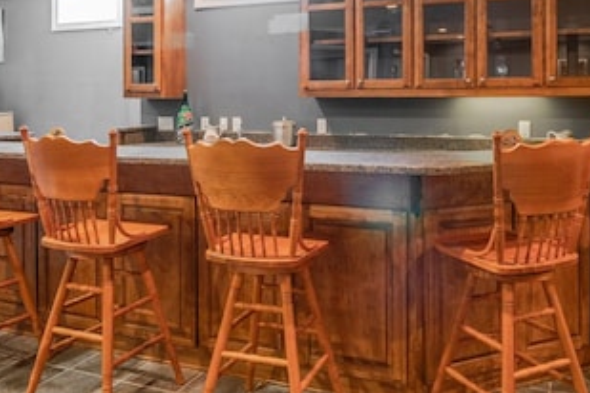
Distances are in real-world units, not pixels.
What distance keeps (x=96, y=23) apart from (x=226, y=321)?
5244mm

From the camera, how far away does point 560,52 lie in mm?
3525

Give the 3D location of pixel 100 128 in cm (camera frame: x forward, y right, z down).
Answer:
(656, -211, -76)

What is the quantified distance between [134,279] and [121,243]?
579mm

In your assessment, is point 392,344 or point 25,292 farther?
point 25,292

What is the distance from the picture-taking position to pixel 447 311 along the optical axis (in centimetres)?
237

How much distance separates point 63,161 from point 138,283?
0.82 metres

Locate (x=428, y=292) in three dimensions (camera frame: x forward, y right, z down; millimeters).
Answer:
(2322, 517, 359)

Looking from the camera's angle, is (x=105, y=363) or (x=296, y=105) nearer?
(x=105, y=363)

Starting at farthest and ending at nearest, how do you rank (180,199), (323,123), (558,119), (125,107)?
(125,107) → (323,123) → (558,119) → (180,199)

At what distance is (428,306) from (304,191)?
2.13 ft

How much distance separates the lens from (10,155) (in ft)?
9.52

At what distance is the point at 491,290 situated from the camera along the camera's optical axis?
7.71ft

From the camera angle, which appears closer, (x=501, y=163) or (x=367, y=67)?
(x=501, y=163)

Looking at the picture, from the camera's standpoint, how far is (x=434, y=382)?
2.34 meters

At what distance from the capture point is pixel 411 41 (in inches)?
153

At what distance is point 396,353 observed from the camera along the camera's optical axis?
2362 millimetres

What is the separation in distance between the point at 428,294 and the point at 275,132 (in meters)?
2.52

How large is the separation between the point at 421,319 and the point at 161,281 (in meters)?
1.17

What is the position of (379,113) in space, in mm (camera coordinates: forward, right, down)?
(4340, 630, -626)

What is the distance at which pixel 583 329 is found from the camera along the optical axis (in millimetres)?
2600

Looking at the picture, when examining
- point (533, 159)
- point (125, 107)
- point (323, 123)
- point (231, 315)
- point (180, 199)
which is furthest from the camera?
point (125, 107)

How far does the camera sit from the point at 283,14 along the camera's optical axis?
4.64 meters
